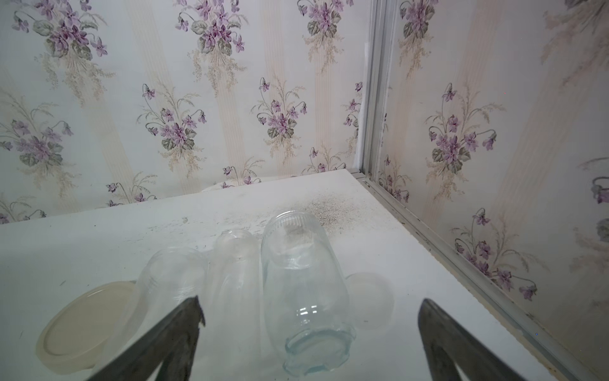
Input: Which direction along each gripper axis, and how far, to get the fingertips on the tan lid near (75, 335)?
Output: 22.9 cm to the left, 12.5 cm down, 6.3 cm forward.
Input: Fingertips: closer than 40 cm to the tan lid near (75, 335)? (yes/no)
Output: Yes.
